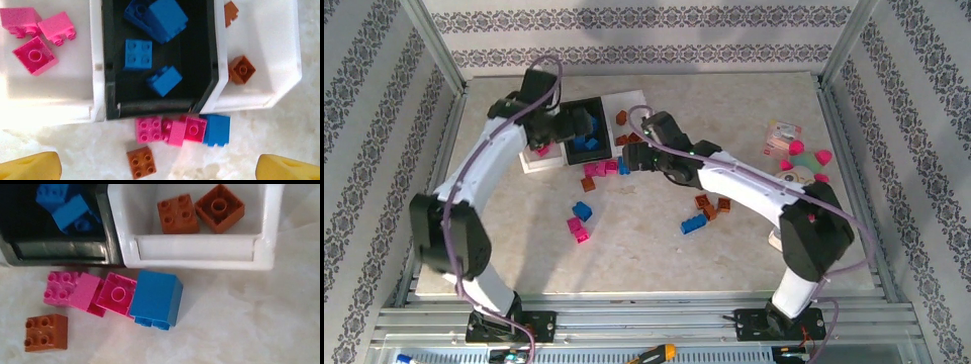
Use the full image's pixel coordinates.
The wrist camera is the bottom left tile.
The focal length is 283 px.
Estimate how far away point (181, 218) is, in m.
0.250
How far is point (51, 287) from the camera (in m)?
0.266
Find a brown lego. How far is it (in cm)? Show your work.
Pixel: (46, 331)
Edge pixels: (25, 333), (67, 333)
Apparent size = 67 − 25 = 42 px
Physical size ≈ 3.7 cm
Distance from the camera = focal length × physical size / apparent size = 283 × 3.7 / 42 = 24.9 cm
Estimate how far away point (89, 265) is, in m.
0.252
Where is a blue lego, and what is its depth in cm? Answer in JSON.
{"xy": [156, 297], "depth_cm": 22.5}
